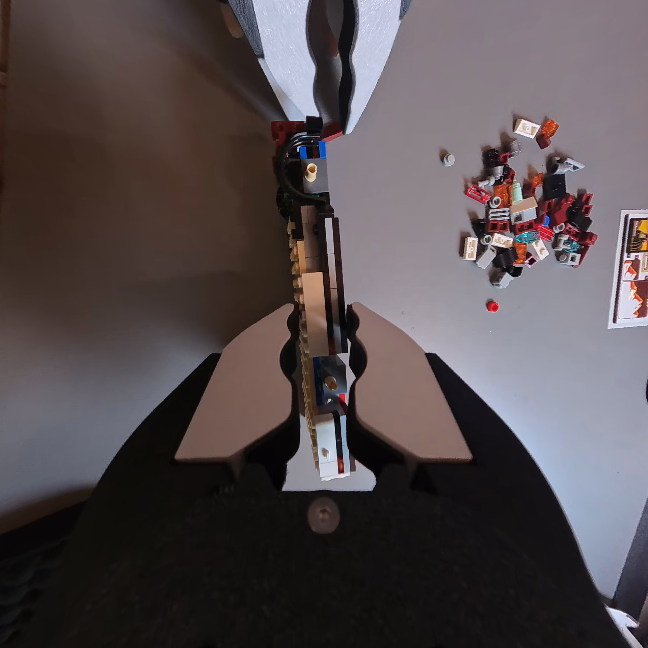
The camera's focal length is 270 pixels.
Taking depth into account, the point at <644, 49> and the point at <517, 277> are 18.9 cm apart.
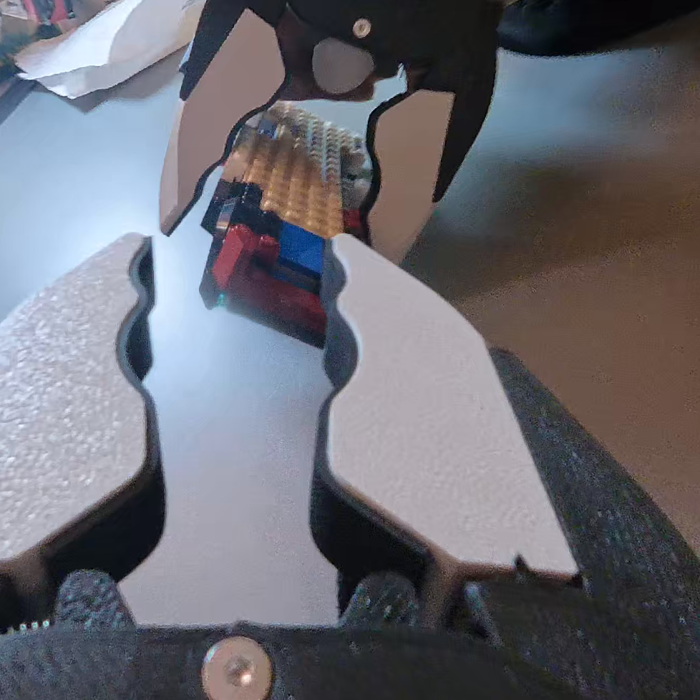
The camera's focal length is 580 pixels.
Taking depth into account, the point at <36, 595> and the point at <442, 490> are 4.9 cm apart.
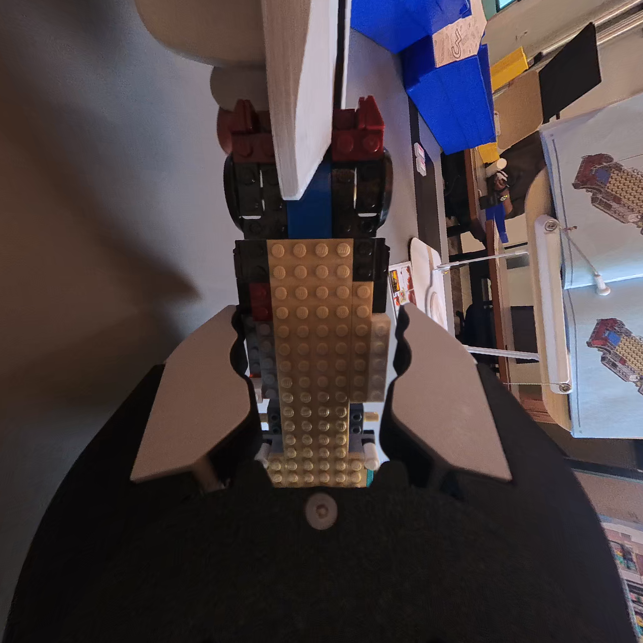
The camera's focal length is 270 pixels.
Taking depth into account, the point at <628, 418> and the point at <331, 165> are 44.9 cm apart.
